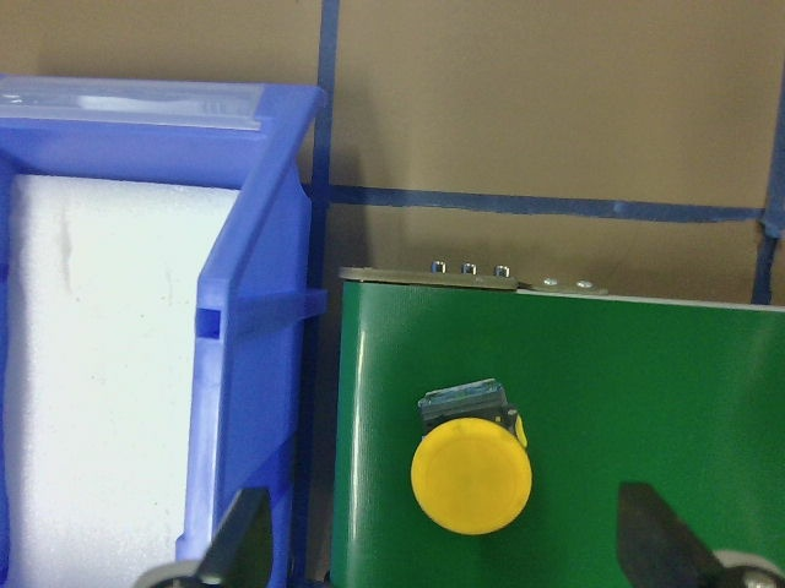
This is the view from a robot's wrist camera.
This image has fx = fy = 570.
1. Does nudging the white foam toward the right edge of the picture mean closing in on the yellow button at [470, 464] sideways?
Yes
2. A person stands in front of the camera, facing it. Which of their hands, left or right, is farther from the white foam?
Left
